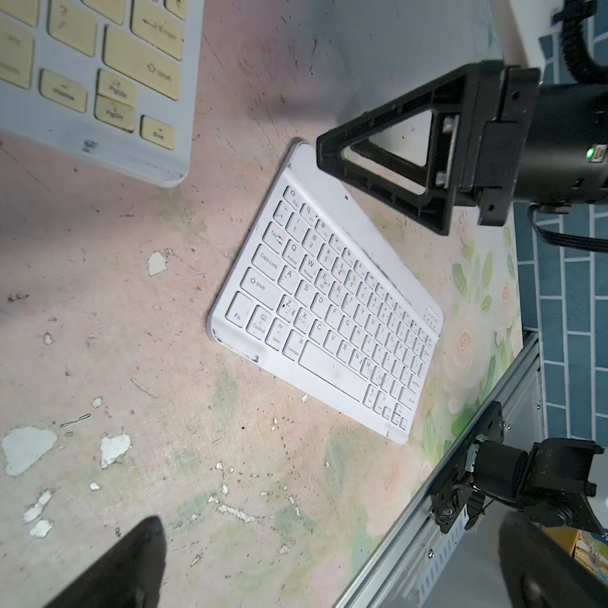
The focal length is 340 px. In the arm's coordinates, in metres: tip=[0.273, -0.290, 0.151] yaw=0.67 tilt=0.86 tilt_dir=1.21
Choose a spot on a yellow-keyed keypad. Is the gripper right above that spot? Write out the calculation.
Yellow-keyed keypad: at (3, 55)
Spot straight below the gripper: (164, 408)
Error right in the picture: about -0.059 m
Error up in the picture: about 0.131 m
Picture right, in the arm's axes = (cos(yaw), sin(yaw)) = (cos(0.67), sin(0.67)) = (0.784, 0.621)
Picture up, in the arm's axes = (-sin(yaw), cos(yaw)) = (-0.621, 0.784)
Move = error right * picture right + error up * picture up = -0.059 * (0.784, 0.621) + 0.131 * (-0.621, 0.784) = (-0.128, 0.066) m
Target = tip + move = (0.273, -0.290) + (-0.128, 0.066) = (0.145, -0.224) m
Distance to move = sqrt((-0.128)^2 + 0.066^2) = 0.144 m
Lined up (within 0.02 m)? 0.144 >= 0.02, so no
